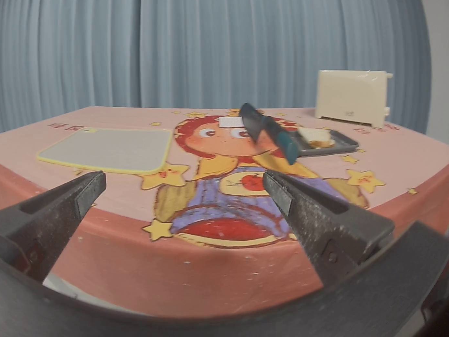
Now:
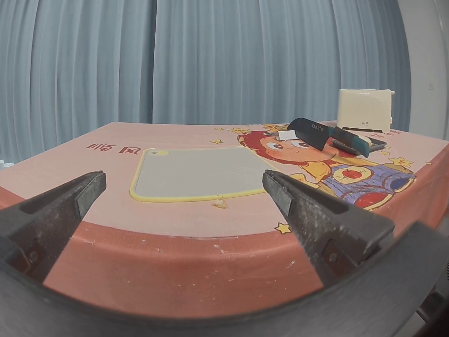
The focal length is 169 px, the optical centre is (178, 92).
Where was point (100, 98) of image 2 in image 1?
[96, 85]
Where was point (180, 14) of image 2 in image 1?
out of view
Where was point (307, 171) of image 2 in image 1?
[199, 166]
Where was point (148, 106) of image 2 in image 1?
[138, 90]
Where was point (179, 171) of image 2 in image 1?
[85, 145]
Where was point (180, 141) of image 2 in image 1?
[123, 122]
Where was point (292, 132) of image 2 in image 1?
[239, 119]
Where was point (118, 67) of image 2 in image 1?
[110, 55]
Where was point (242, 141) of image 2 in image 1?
[180, 125]
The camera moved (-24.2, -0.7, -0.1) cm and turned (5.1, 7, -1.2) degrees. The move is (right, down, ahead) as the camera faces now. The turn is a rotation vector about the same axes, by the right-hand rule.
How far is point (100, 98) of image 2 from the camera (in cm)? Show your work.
Same point in image 1: (96, 85)
Lens distortion: too large to triangulate
Depth by eye ≈ 126.1 cm
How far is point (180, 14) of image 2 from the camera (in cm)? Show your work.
Same point in image 1: out of view, so can't triangulate
Depth by eye ≈ 119.9 cm
